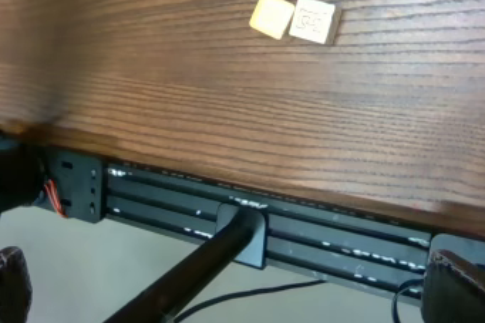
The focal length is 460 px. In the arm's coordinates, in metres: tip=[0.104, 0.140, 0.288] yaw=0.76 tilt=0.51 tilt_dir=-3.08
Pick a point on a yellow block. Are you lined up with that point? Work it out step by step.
Yellow block: at (273, 13)
Spot straight below the gripper: (374, 112)
Offset right in the picture ~ -0.078 m
Offset up in the picture ~ 0.078 m
Picture right, in the arm's axes = (cos(yaw), sin(yaw)) = (cos(0.76), sin(0.76)) = (0.725, 0.689)
Picture up, in the arm's axes = (-sin(yaw), cos(yaw)) = (-0.689, 0.725)
Move = offset right * picture right + offset up * picture up = -0.078 * (0.725, 0.689) + 0.078 * (-0.689, 0.725) = (-0.110, 0.003) m
Target = tip + move = (0.104, 0.140) + (-0.110, 0.003) = (-0.006, 0.143) m
Distance to move = sqrt((-0.110)**2 + 0.003**2) = 0.110 m
Lined up (within 0.02 m)? 0.110 >= 0.02, so no
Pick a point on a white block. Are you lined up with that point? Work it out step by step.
White block: at (315, 23)
Spot straight below the gripper: (374, 112)
Offset right in the picture ~ -0.044 m
Offset up in the picture ~ 0.070 m
Picture right, in the arm's axes = (cos(yaw), sin(yaw)) = (cos(0.76), sin(0.76)) = (0.725, 0.689)
Picture up, in the arm's axes = (-sin(yaw), cos(yaw)) = (-0.689, 0.725)
Move = offset right * picture right + offset up * picture up = -0.044 * (0.725, 0.689) + 0.070 * (-0.689, 0.725) = (-0.080, 0.020) m
Target = tip + move = (0.104, 0.140) + (-0.080, 0.020) = (0.024, 0.160) m
Distance to move = sqrt((-0.080)**2 + 0.020**2) = 0.082 m
Lined up (within 0.02 m)? 0.082 >= 0.02, so no
